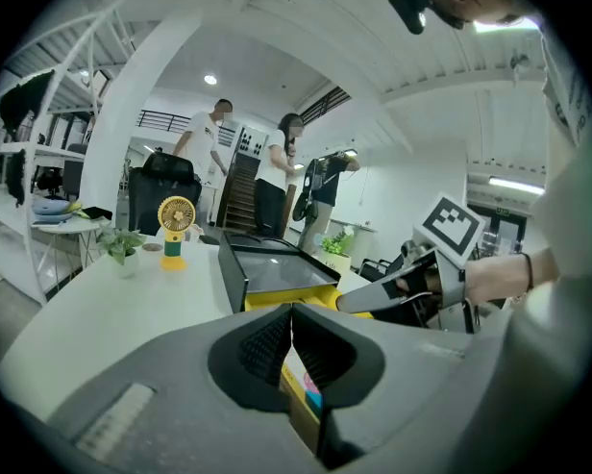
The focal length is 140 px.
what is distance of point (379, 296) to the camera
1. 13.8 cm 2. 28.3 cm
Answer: 1
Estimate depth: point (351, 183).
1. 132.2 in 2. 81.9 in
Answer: 1
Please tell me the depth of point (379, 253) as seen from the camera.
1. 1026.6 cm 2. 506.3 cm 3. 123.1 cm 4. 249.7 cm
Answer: 4
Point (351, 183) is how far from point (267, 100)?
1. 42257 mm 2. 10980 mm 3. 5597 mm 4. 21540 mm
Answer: 3
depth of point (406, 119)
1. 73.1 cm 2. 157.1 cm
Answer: 2
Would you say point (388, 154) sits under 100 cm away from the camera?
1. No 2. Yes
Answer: 1
